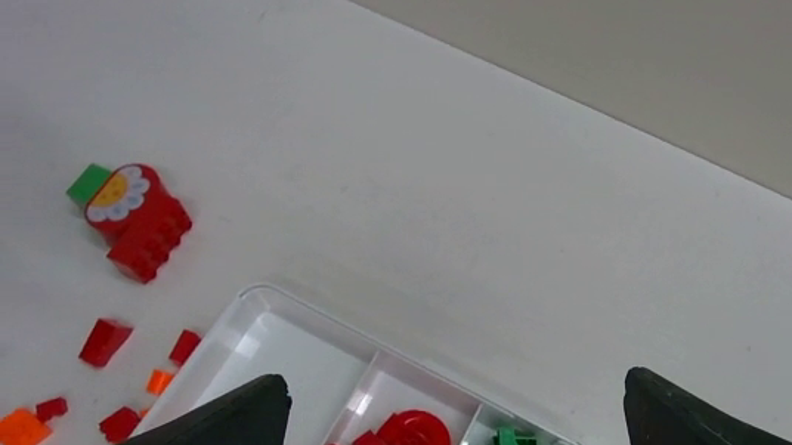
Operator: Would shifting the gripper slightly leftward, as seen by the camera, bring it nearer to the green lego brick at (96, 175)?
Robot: Yes
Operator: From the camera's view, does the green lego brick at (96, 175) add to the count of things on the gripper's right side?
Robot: No
